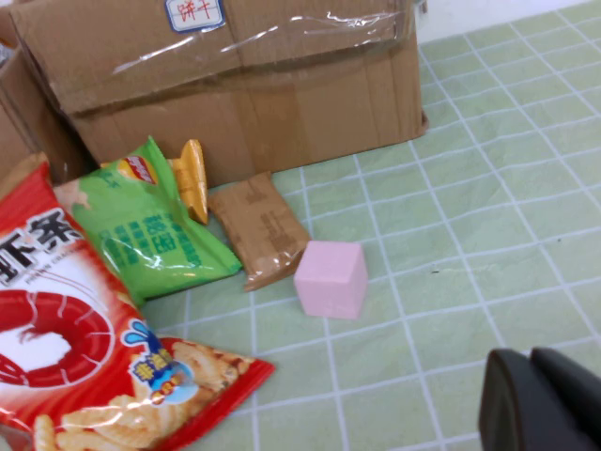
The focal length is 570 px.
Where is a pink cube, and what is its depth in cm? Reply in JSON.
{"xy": [331, 278], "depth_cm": 35.6}
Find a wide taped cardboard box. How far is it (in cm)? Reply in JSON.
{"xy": [245, 85], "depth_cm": 45.6}
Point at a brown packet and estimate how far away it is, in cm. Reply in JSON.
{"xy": [258, 226], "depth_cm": 44.0}
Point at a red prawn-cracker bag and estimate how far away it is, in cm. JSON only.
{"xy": [56, 329], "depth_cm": 30.4}
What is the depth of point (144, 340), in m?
0.32
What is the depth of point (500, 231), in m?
0.40
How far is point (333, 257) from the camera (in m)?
0.37
